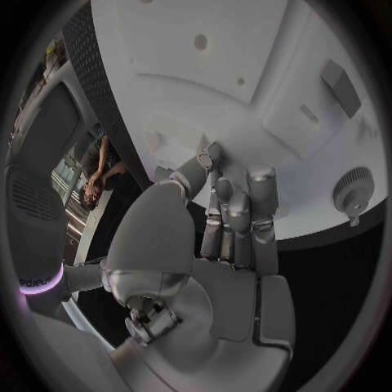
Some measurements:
**Question:** Compare the surface at [161, 106] with the surface at [156, 138]: which one is closer to the camera? Reply in plain English.
**Answer:** The surface at [161, 106].

**Question:** Compare the surface at [142, 135] with the surface at [180, 106]: which one is closer to the camera? Reply in plain English.
**Answer:** The surface at [180, 106].

**Question:** Compare the surface at [250, 135] with the surface at [240, 154]: which one is closer to the camera? Reply in plain English.
**Answer:** The surface at [250, 135].

**Question:** What's the depth to the surface at [150, 130]? Reply in plain English.
**Answer:** Approximately 11.0 centimetres.

**Question:** Distance from the surface at [142, 135] to the surface at [150, 130]? Reply in plain English.
**Answer:** My estimate is 6.0 centimetres.

